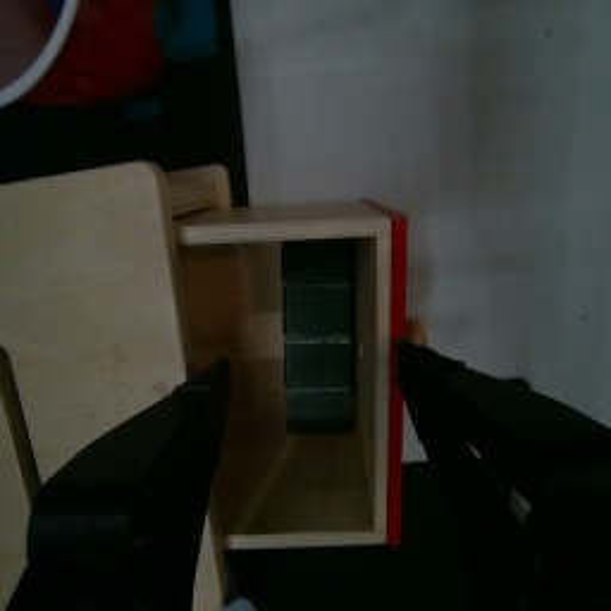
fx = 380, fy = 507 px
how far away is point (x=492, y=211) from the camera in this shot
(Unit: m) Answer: 0.246 metres.
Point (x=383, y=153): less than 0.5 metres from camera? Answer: Yep.
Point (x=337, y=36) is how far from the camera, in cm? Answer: 23.4 centimetres.
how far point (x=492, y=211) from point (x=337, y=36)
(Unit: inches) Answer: 5.2 inches.
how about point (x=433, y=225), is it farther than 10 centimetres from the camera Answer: Yep.
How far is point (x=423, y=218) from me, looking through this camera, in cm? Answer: 24.8 centimetres.
